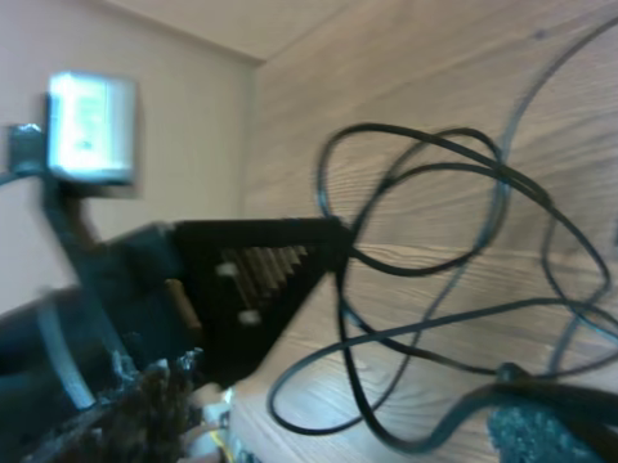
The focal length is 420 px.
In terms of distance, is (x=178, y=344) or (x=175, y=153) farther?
(x=175, y=153)

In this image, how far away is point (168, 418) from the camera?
0.273ft

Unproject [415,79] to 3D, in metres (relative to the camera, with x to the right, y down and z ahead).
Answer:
(0.135, -0.194, 0.519)

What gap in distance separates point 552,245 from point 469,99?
0.607 feet

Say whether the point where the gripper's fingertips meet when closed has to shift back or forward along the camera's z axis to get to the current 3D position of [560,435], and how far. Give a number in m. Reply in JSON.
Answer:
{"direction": "back", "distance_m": 0.032}

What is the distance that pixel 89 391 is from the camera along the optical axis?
145mm

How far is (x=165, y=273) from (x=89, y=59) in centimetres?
81.8

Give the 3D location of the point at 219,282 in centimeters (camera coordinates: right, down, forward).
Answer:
(-3.4, 2.0, 16.5)

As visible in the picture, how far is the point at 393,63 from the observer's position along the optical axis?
0.56 metres

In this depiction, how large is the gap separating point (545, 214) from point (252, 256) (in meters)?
0.30

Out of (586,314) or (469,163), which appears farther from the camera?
(469,163)

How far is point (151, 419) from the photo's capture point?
0.252ft

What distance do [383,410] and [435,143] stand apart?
0.34 meters

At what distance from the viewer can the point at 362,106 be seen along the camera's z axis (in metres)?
0.61

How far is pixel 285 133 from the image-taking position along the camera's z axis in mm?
814

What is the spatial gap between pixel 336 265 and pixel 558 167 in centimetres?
27.4

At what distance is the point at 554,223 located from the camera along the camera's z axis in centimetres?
35.5

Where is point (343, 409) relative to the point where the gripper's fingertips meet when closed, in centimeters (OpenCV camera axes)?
(4.2, 22.4, 50.9)

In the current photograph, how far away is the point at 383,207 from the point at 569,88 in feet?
0.86

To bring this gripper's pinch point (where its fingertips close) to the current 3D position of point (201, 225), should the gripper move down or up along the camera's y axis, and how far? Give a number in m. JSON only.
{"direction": "up", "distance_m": 0.037}

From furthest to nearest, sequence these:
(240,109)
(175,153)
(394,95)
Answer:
(240,109), (175,153), (394,95)

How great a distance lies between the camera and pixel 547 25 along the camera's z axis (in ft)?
1.22

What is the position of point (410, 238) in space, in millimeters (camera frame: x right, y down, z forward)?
(125, 9, 508)

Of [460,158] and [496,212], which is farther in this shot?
[460,158]

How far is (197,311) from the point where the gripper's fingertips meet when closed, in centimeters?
8.0

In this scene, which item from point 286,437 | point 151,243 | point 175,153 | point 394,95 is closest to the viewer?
point 151,243

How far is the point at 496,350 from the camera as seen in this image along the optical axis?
1.303 ft
